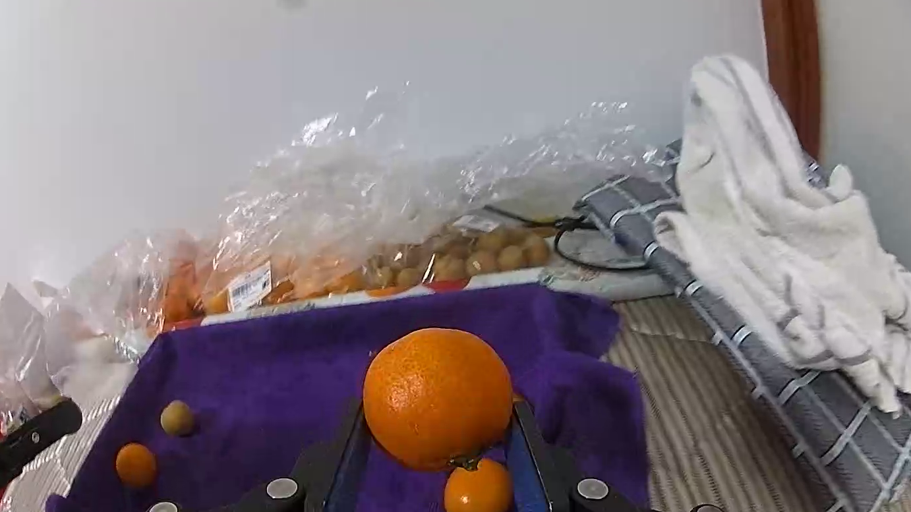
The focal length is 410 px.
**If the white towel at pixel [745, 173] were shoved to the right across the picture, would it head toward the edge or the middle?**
the edge

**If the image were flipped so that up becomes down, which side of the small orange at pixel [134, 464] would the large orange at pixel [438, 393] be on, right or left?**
right

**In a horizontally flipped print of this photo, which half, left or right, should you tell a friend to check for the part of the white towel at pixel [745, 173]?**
left

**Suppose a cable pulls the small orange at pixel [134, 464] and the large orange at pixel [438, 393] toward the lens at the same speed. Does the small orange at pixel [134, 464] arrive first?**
no

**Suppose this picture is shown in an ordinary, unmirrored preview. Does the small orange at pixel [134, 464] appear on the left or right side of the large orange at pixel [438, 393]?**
left

